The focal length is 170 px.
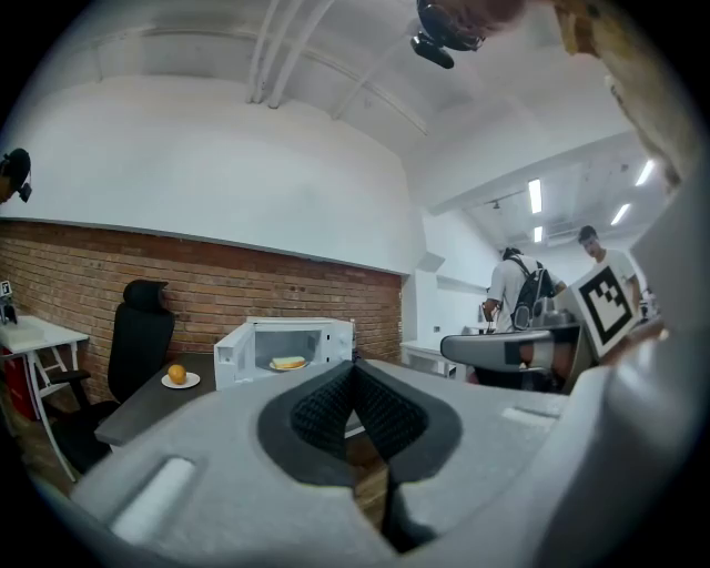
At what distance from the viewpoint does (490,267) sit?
346.8 centimetres

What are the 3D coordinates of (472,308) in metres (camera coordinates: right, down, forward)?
(2.297, 0.540, 2.859)

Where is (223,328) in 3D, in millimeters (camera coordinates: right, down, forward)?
(-806, 293, 856)

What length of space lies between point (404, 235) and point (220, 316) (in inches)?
68.33

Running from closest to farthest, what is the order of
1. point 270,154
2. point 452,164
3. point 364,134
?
point 270,154, point 452,164, point 364,134

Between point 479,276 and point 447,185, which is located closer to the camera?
point 447,185

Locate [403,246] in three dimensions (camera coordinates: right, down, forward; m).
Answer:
(0.497, -0.354, 1.648)

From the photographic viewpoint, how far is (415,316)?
5.157 ft

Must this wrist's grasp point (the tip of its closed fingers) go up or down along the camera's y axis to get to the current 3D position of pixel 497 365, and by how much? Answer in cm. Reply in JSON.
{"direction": "down", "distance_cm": 1.9}

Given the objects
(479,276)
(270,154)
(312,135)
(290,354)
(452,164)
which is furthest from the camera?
(479,276)

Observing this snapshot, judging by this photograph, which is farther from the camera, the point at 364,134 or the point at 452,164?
the point at 364,134

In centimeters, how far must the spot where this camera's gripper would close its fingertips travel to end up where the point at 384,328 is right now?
152.5

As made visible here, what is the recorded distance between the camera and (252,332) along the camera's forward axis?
1.702 ft

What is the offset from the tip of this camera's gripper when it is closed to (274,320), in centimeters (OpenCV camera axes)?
(-35.3, 11.4, 56.3)

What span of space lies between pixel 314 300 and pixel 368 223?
31.82 inches

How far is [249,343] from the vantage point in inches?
19.70

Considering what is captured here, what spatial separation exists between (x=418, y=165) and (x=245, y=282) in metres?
2.21

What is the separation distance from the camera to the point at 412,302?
1.62 m

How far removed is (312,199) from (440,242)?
1.40 meters

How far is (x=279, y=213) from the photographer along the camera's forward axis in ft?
3.32

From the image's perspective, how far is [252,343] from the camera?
0.54 metres

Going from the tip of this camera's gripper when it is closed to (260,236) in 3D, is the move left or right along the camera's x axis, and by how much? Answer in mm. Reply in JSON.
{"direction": "left", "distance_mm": 588}

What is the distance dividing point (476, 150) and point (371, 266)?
158.2 centimetres

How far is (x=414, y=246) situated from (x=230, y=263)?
161.5 cm

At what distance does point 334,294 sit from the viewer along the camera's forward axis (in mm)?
1316

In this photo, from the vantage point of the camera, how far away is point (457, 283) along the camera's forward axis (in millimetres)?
2383

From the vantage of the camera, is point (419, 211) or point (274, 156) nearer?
point (274, 156)
